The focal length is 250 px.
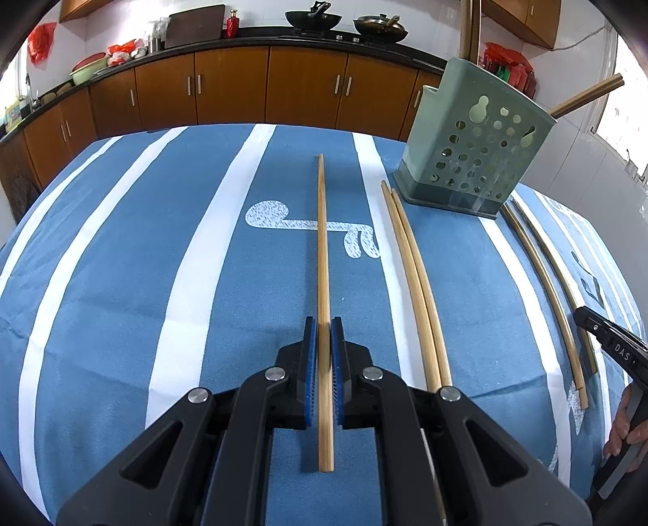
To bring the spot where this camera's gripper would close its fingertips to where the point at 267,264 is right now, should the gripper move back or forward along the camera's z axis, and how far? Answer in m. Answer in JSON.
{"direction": "forward", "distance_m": 0.021}

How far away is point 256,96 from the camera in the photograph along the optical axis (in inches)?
39.72

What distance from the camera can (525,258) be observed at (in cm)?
20.1

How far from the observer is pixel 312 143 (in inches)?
10.56

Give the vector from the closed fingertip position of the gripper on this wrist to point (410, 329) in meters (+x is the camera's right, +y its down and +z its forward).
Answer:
(0.051, 0.004, 0.006)

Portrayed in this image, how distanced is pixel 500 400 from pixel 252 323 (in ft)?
0.519

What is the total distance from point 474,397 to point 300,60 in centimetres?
130.3

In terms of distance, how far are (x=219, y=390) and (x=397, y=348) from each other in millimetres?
95

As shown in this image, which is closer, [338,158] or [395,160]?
[338,158]

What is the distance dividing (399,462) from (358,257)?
13.4 cm

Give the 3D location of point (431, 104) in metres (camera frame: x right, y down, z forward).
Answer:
(0.089, -0.130, 0.161)

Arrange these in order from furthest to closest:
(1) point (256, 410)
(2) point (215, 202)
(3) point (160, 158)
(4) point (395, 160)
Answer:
1. (4) point (395, 160)
2. (3) point (160, 158)
3. (2) point (215, 202)
4. (1) point (256, 410)

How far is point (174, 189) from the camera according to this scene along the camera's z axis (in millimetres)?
187

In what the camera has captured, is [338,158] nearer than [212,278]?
No

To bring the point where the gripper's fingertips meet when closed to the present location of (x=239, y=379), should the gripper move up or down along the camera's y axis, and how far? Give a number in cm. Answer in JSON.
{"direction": "down", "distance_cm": 2.1}

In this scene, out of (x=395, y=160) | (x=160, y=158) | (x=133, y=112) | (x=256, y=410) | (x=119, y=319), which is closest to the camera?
(x=256, y=410)

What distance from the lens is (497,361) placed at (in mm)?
126

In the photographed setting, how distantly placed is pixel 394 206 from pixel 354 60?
3.804 feet

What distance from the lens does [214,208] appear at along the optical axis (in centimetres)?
17.8

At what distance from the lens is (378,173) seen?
9.61 inches

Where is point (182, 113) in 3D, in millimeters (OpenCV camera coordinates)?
(-743, -793, 994)

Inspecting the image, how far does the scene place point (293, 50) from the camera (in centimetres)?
84.3

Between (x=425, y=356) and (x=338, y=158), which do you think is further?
(x=338, y=158)

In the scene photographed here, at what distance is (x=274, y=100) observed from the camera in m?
1.043

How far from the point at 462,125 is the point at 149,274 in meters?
0.251

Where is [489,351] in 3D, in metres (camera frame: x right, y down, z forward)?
(0.109, 0.058, 0.130)

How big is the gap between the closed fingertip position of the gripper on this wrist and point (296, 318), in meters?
0.015
